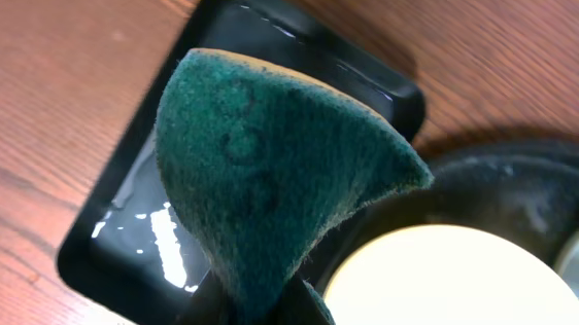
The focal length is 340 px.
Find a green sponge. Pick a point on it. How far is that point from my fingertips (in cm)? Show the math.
Where the fingertips would meet: at (248, 272), depth ≈ 9.5 cm
Green sponge: at (282, 154), depth ≈ 6.8 cm
Forward = object depth − fingertip depth = 6.8 − 9.5 = -2.7 cm
Right of the fingertips ≈ 0.7 cm
Down from the fingertips ≈ -3.4 cm
Total distance = √(forward² + right² + down²) = √((-2.7)² + 0.7² + (-3.4)²) = 4.4 cm
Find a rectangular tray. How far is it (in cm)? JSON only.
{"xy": [131, 260], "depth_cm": 29.6}
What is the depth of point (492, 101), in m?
0.29
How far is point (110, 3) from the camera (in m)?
0.27
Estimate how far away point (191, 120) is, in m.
0.07
